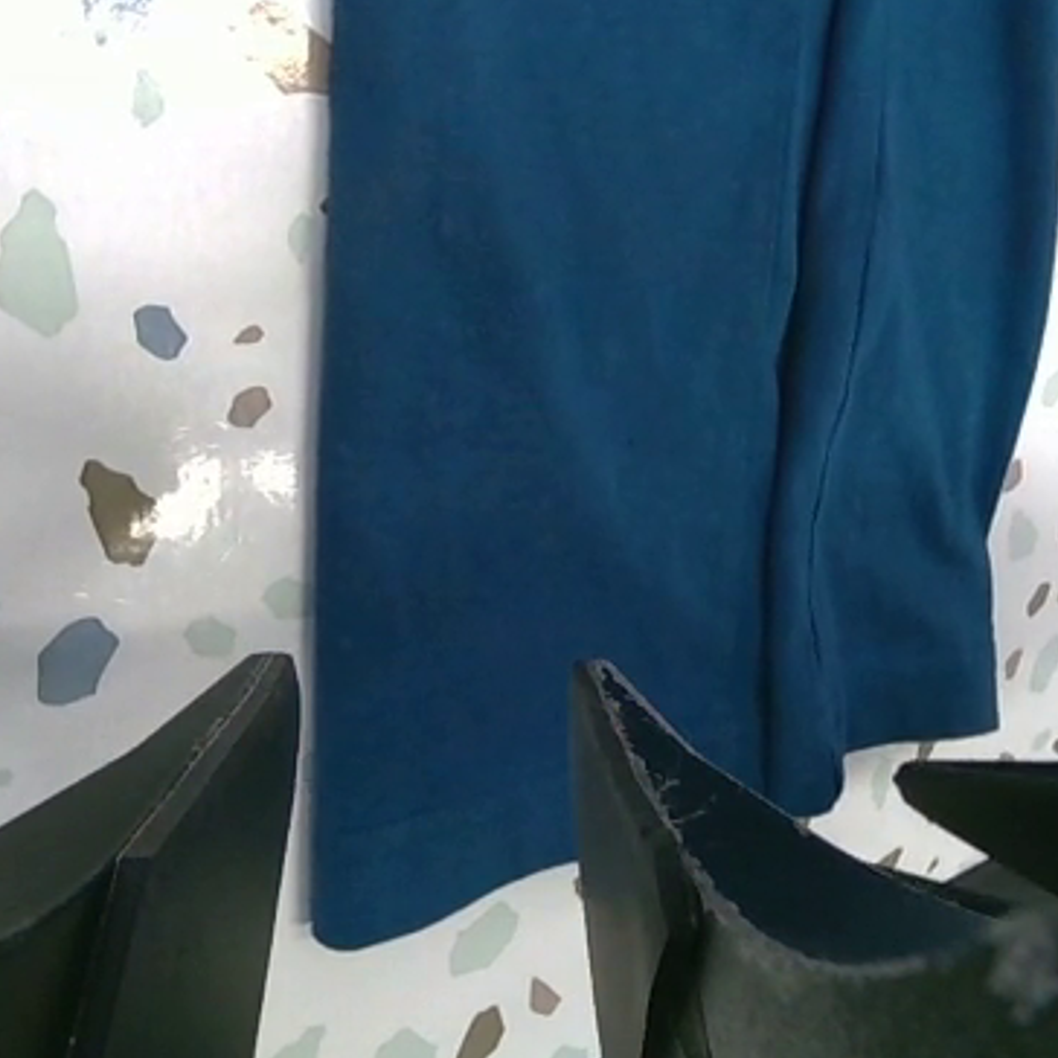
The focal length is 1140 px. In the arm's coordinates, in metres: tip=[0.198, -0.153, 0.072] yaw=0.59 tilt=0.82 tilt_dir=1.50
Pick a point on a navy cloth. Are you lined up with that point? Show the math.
Navy cloth: pixel (690, 245)
Spot straight below the gripper: (235, 556)
Error right in the image ≈ 0.103 m
Error up in the image ≈ 0.054 m
Image right, in the arm's axes = (cos(yaw), sin(yaw)) = (cos(0.59), sin(0.59)) = (0.831, 0.556)
Image up, in the arm's axes = (-sin(yaw), cos(yaw)) = (-0.556, 0.831)
Move = error right * image right + error up * image up = 0.103 * (0.831, 0.556) + 0.054 * (-0.556, 0.831) = (0.056, 0.102) m
New position = tip + move = (0.198, -0.153) + (0.056, 0.102) = (0.254, -0.051) m
Length of the move = sqrt(0.056^2 + 0.102^2) = 0.116 m
Lined up (within 0.02 m)? 0.116 >= 0.02, so no
